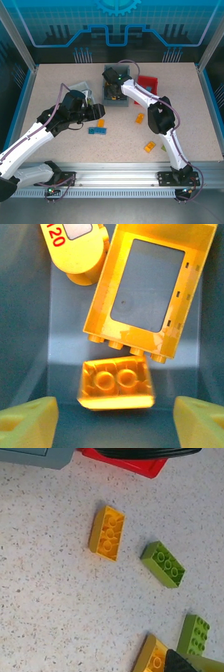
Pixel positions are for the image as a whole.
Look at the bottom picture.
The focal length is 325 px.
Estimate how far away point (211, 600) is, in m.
0.523
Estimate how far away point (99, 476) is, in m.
0.429
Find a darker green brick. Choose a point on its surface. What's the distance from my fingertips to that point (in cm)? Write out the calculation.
Where the fingertips would meet: pixel (81, 669), depth ≈ 9.3 cm
Darker green brick: pixel (163, 563), depth ≈ 44.0 cm
Forward = object depth - fingertip depth = 44.0 - 9.3 = 34.7 cm
Right of the fingertips ≈ 11.7 cm
Down from the fingertips ≈ -1.6 cm
Straight-line distance = √(forward² + right² + down²) = √(34.7² + 11.7² + (-1.6)²) = 36.7 cm
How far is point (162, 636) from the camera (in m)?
0.447
